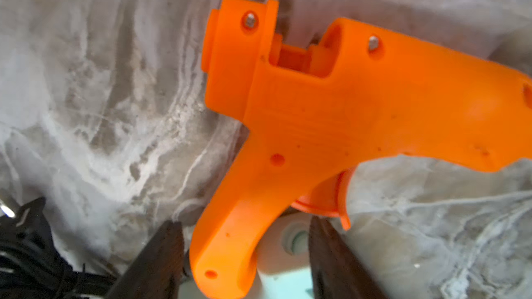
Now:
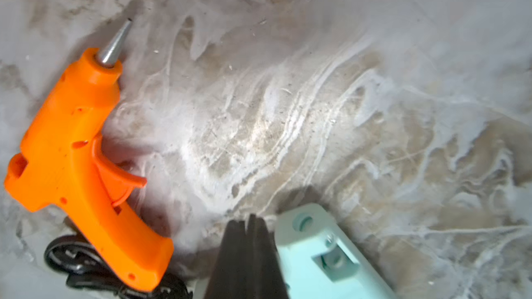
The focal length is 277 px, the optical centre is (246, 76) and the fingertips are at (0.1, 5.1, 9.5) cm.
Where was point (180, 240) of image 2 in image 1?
[87, 236]
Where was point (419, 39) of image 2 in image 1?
out of view
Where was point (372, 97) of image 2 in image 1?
[306, 11]
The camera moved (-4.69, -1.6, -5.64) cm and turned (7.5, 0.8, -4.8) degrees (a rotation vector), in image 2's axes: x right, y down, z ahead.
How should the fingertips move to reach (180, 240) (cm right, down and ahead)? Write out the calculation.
Match in image 1: (87, 236)
Lens distortion: small
Without the rotation = (87, 236) rotated by (-7.5, -0.8, 4.8) degrees = (52, 274)
Shift in x = 52 - 180 = -128 px
Pixels from centre = 52 - 246 = -194 px
Depth = (focal length * move right - pixels from centre * move ahead) / shift = (277 * (-4.69) - (-194) * (-5.64)) / (-128) = (-1299.13 - 1094.16) / (-128) = -2393.29 / (-128) = 18.7 cm
Right of the camera ≈ -4.5 cm
Down from the camera ≈ 10.4 cm
From the fingertips = (right, down, depth) - fingertips = (-4.5, 10.4, 18.7) - (0.1, 5.1, 9.5) = (-4.6, 5.3, 9.2) cm
Would closing now pinch that exact spot? no
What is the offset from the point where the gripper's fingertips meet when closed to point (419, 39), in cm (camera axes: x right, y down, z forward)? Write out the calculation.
Match in image 1: out of view, so can't triangulate
Estimated depth ≈ 13.2 cm
Right of the camera ≈ 8.3 cm
Down from the camera ≈ -1.6 cm
From the fingertips = (right, down, depth) - fingertips = (8.3, -1.6, 13.2) - (0.1, 5.1, 9.5) = (8.2, -6.7, 3.7) cm
Would closing now pinch that exact spot? no
